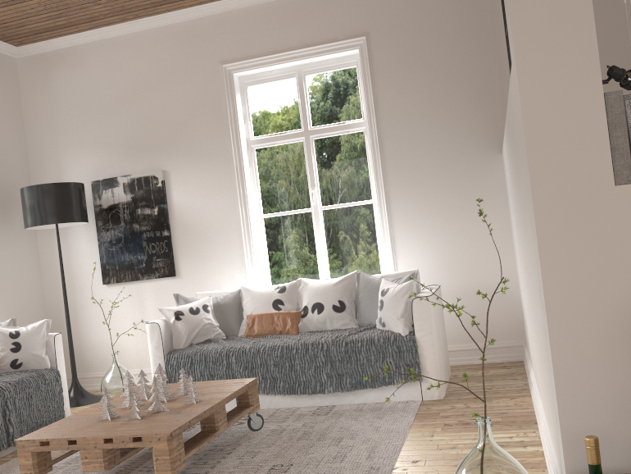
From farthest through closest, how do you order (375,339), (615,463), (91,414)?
1. (375,339)
2. (91,414)
3. (615,463)

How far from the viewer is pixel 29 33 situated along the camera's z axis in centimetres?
604

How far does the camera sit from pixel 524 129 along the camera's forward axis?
2213mm

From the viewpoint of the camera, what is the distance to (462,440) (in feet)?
11.6

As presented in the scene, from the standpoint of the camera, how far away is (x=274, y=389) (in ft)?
15.3

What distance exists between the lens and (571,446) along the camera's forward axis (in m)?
2.19

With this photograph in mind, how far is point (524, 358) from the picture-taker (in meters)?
5.40

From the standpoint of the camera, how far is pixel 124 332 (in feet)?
20.4

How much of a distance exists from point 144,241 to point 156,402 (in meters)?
2.79

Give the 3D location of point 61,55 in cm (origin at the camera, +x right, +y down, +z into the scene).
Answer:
(-224, -160, 633)

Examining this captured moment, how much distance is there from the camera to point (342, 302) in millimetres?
5000

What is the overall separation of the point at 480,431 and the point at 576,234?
2.37 ft

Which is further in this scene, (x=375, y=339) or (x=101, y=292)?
(x=101, y=292)

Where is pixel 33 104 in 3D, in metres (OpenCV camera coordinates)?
(-2.53, -1.18, 6.40)

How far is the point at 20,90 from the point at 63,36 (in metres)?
0.66

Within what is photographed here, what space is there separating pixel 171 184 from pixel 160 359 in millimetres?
1764

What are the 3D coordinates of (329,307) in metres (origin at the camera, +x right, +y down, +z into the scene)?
(0.09, 0.49, 4.98)

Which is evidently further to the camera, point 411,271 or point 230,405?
point 411,271

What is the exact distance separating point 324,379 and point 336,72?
2633mm

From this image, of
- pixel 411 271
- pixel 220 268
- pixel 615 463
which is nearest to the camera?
pixel 615 463

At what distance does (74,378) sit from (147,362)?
0.65 m

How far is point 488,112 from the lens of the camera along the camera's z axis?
5.48 m

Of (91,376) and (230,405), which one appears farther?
(91,376)
